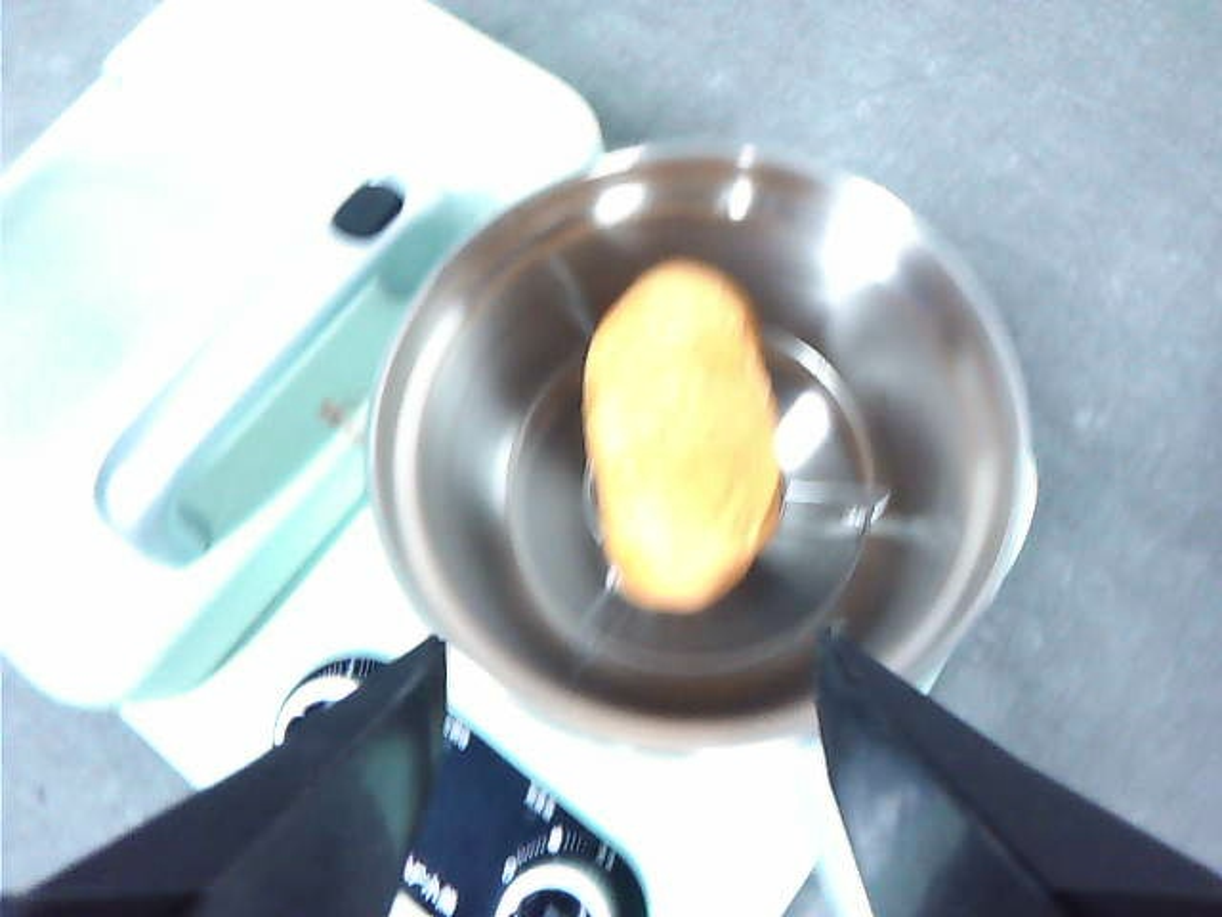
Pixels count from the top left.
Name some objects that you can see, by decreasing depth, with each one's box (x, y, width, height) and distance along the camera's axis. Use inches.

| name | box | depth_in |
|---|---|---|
| white kitchen scale | [0, 0, 832, 917] | 11.2 |
| stainless steel bowl | [370, 147, 665, 598] | 8.7 |
| orange bread roll | [582, 260, 199, 351] | 8.2 |

